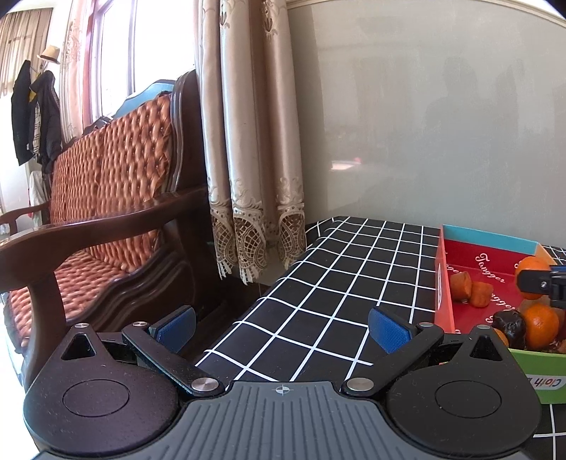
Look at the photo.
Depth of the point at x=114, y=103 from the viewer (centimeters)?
106.4 centimeters.
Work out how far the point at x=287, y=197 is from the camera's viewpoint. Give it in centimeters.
56.7 centimeters, roughly.
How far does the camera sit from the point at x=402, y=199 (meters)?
0.526 meters from the camera.
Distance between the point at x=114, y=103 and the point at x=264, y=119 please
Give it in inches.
Around 45.2 inches, point to point.
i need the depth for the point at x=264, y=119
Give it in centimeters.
It's 51.4 centimeters away.
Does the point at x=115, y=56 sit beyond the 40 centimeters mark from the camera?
yes
